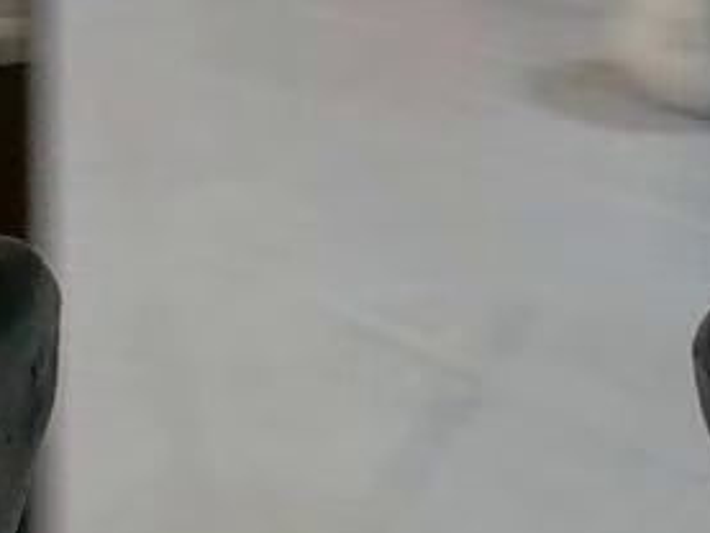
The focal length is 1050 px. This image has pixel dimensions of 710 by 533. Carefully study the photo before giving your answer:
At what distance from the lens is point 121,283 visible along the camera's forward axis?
0.275 m

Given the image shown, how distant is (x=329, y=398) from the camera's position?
235 millimetres

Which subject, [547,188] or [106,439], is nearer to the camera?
[106,439]

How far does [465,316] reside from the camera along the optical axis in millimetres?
268

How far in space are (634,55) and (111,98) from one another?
0.657 ft

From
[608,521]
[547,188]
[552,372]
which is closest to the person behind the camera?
[608,521]

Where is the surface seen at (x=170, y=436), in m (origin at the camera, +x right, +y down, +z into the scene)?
(-0.039, 0.036, 0.220)

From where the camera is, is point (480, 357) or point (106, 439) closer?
point (106, 439)

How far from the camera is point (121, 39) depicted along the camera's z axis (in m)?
0.453

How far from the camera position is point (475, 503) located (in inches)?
8.17

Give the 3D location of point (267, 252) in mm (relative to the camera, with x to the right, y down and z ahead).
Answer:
(-24, -4, 292)

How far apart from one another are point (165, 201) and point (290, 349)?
0.090 metres

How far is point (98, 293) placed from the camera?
0.890 ft

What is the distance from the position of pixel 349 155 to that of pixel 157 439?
15.8 cm

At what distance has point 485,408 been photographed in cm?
23.5

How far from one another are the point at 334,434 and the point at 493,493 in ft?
0.118

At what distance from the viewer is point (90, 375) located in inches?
9.43

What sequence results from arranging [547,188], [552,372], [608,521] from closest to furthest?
[608,521] < [552,372] < [547,188]

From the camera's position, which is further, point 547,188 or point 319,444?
point 547,188

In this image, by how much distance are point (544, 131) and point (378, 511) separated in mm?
209

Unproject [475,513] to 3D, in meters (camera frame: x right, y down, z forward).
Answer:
(0.023, 0.048, 0.205)

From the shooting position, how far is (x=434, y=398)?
0.776ft

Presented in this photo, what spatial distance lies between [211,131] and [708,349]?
0.281m
